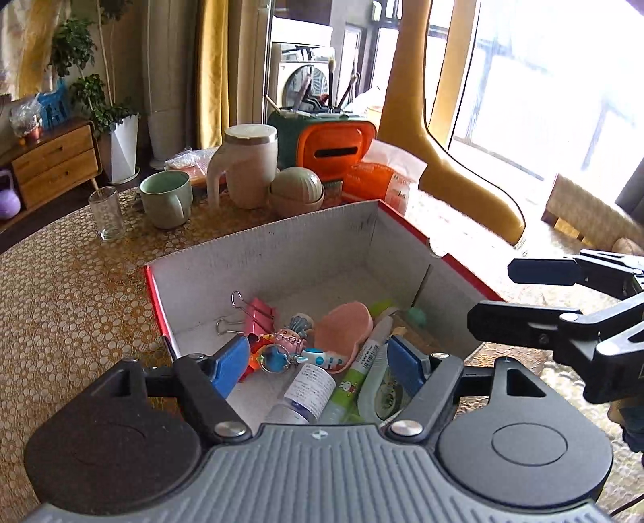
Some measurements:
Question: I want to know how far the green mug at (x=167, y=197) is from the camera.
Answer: 39.9 cm

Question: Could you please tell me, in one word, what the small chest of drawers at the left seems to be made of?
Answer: Wood

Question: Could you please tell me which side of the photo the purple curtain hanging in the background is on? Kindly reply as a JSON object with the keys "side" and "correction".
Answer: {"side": "left", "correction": "The curtain hanging in the background is yellow, not purple."}

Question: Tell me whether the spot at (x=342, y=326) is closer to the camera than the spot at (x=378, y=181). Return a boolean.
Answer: true

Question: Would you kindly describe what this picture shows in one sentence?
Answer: A robot gripper is positioned over an open box of small items on a patterned table, with mugs, a jug and other household things behind it in a bright room.

